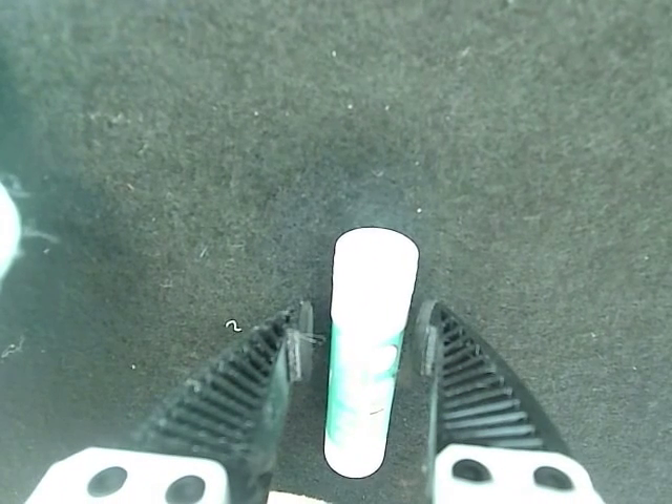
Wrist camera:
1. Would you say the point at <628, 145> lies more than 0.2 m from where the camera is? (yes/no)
no
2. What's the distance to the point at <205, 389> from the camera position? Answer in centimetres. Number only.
9.8
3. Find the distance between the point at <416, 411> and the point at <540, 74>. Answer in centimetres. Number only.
12.0
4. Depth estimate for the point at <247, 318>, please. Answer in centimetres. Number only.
15.5
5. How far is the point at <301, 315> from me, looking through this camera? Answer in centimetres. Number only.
12.6
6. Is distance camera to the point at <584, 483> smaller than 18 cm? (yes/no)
yes
